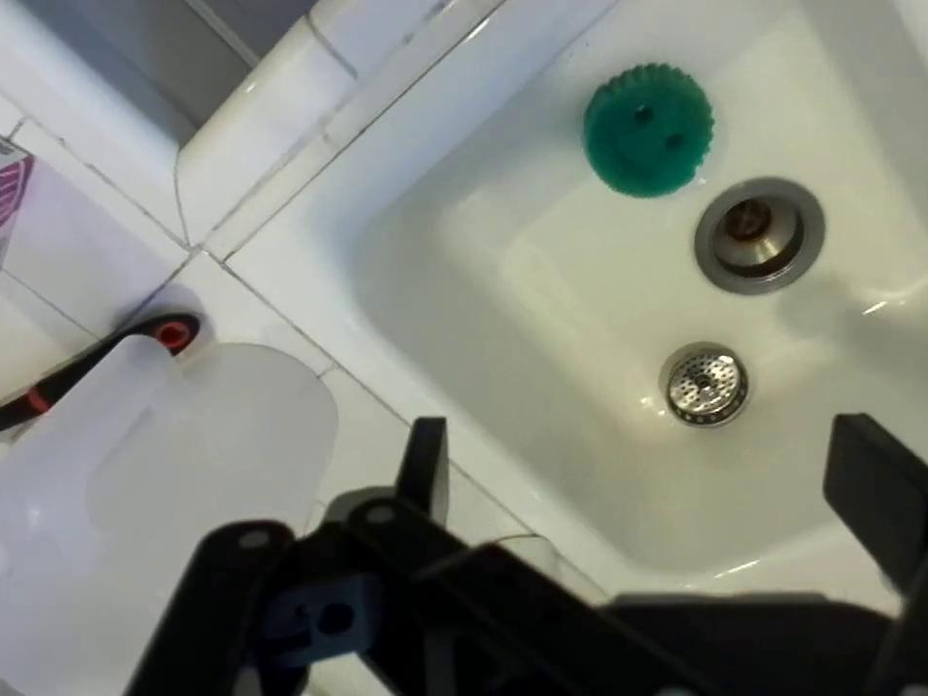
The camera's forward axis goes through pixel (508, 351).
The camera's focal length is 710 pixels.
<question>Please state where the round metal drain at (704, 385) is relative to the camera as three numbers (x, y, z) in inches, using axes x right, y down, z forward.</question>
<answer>7.6, 1.3, 27.8</answer>
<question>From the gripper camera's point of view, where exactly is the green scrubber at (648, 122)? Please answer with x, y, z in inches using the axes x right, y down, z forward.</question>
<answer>4.2, -7.0, 21.5</answer>
